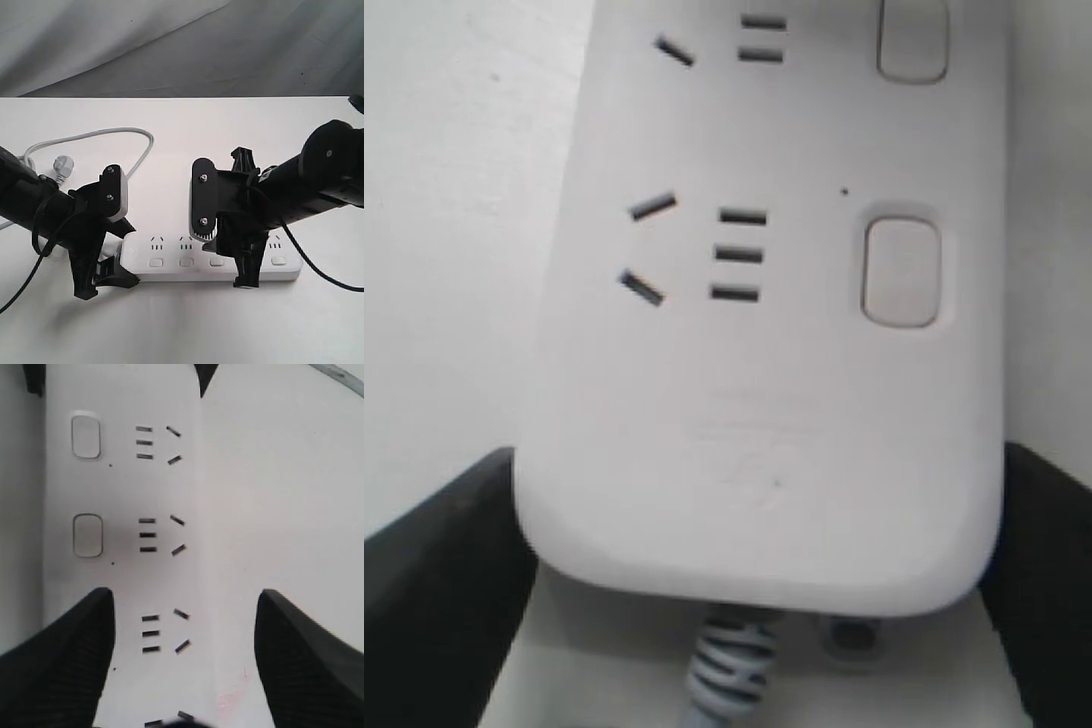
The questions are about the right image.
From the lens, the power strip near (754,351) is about 11.0cm away.
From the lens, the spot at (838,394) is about 10.8cm away.
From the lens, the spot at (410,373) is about 14.3cm away.
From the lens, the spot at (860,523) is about 10.3cm away.
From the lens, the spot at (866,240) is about 11.6cm away.
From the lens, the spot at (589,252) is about 11.8cm away.
